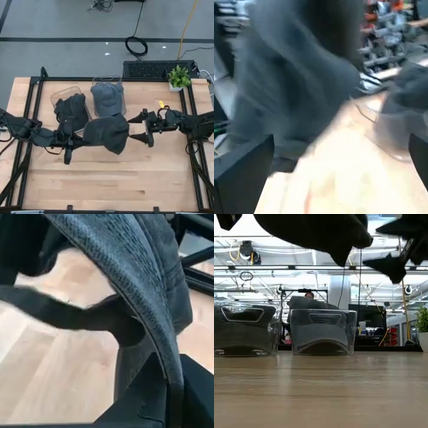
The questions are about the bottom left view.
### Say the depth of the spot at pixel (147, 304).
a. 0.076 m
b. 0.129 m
a

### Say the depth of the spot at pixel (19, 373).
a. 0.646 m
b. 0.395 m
b

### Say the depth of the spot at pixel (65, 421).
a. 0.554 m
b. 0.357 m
b

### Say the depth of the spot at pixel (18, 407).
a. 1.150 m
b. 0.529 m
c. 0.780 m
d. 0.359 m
d

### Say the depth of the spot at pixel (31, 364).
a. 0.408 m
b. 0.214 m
a

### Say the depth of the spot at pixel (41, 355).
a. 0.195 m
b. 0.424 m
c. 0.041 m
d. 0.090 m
b

